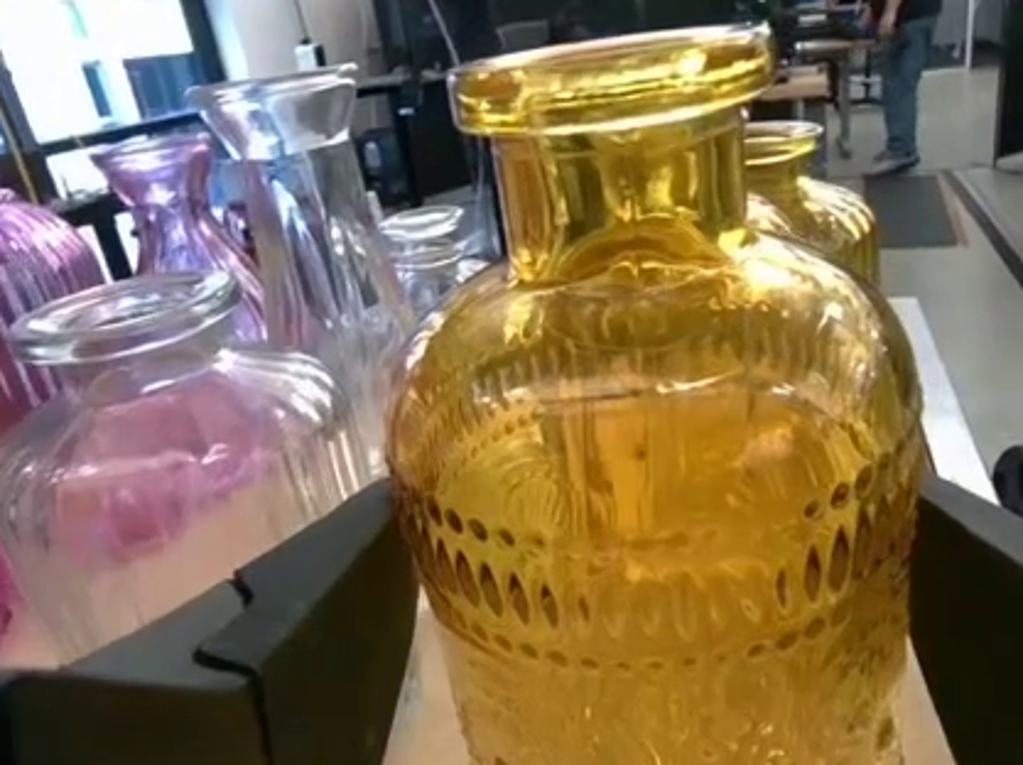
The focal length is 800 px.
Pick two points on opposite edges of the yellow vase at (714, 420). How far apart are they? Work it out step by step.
Physical size ≈ 5.3 cm
Endpoints: (391, 420), (916, 420)
Size in the image = 916 − 391 = 525 px
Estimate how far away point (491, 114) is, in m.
0.07
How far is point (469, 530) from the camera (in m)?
0.07
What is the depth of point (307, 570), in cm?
7.5
